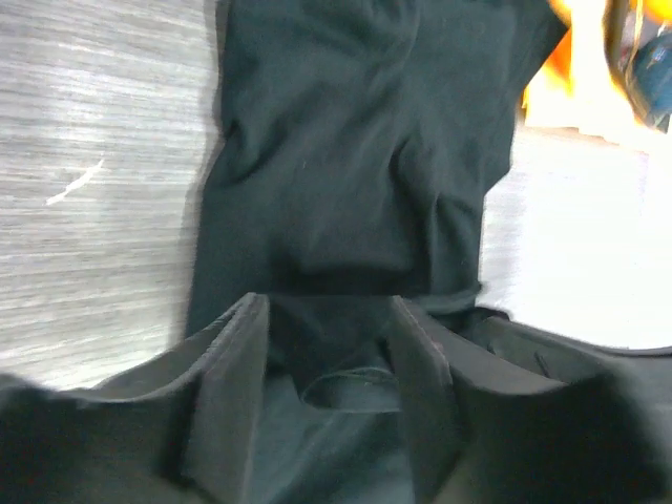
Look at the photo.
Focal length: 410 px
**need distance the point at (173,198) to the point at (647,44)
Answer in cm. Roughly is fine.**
51

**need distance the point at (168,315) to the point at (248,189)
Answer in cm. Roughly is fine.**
7

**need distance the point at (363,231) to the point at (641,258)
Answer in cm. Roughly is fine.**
52

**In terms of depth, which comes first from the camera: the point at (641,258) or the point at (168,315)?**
point at (168,315)

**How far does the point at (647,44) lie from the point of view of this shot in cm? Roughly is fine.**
43

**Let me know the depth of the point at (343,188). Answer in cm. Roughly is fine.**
22

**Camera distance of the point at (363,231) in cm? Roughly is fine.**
24

